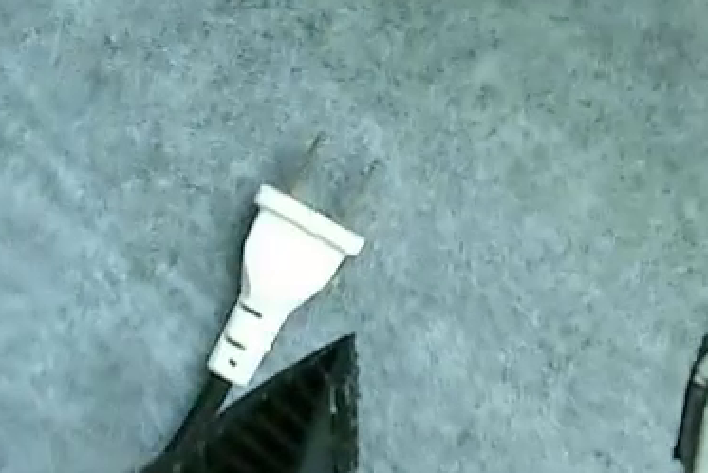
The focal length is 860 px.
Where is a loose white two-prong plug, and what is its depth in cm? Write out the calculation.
Location: (287, 283)
Edges: (216, 376), (314, 211)
Span in the image = sqrt((314 - 216)^2 + (376 - 211)^2) = 192 px
Real span ≈ 3.9 cm
Depth = focal length * real span / span in the image = 860 * 3.9 / 192 = 17.5 cm
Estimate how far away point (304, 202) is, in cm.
18.2
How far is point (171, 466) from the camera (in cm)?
9.9
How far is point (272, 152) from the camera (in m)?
0.183
